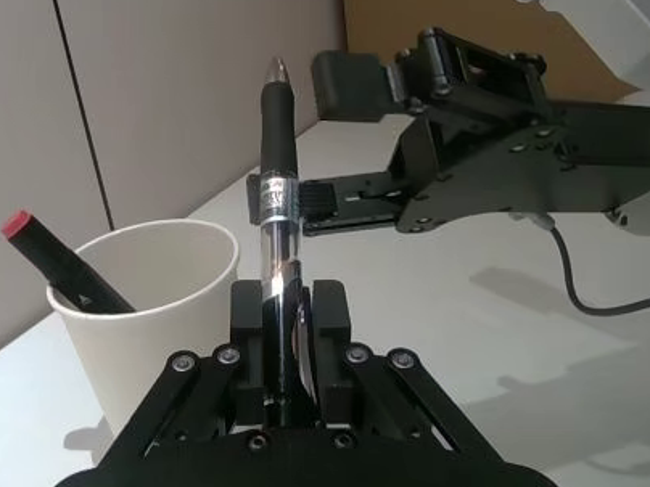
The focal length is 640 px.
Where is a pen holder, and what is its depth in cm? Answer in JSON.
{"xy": [171, 266], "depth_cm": 33.5}
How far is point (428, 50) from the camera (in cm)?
17.1
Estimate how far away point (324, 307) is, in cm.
17.1
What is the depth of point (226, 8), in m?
0.645
